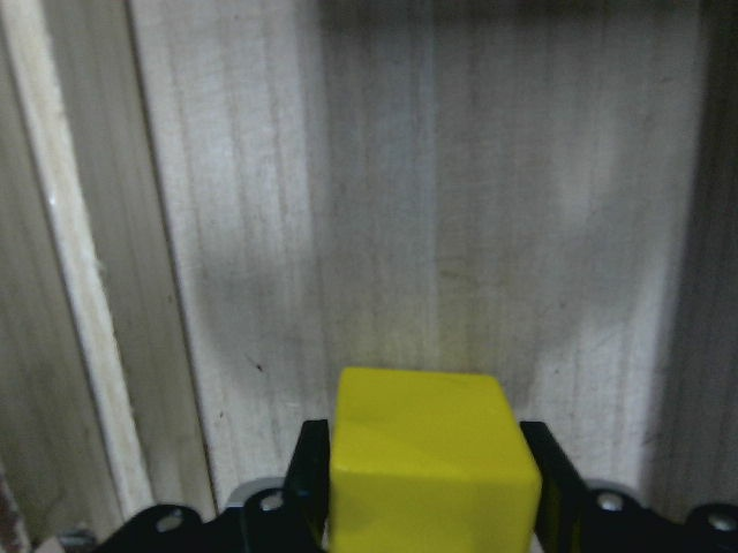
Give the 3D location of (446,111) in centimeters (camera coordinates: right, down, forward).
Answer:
(2.1, -4.6, 14.7)

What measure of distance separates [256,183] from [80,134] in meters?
0.047

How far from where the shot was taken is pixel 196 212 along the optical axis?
0.504ft

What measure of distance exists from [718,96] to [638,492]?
0.432ft

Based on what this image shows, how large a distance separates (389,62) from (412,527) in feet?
0.386

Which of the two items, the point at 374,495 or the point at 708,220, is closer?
the point at 374,495

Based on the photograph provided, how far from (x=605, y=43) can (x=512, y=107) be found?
0.095ft

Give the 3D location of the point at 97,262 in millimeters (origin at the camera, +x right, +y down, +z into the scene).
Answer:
(-62, -4, 121)

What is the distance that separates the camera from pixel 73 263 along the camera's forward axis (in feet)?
0.394

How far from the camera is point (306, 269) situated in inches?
6.29

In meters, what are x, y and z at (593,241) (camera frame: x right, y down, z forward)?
(0.066, -0.011, 0.159)

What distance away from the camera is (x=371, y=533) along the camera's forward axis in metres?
0.126

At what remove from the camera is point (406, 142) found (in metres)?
0.149

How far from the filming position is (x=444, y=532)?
4.97 inches

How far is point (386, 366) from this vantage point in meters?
0.170

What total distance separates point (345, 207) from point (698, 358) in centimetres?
12.3

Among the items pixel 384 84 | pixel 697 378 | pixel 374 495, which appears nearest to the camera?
pixel 374 495

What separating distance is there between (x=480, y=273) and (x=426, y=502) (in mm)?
68

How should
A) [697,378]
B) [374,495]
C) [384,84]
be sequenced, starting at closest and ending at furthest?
[374,495], [384,84], [697,378]

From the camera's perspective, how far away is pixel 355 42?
14.2 centimetres

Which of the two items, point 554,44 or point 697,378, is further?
point 697,378

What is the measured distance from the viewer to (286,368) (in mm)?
169

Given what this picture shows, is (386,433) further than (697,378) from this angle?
No
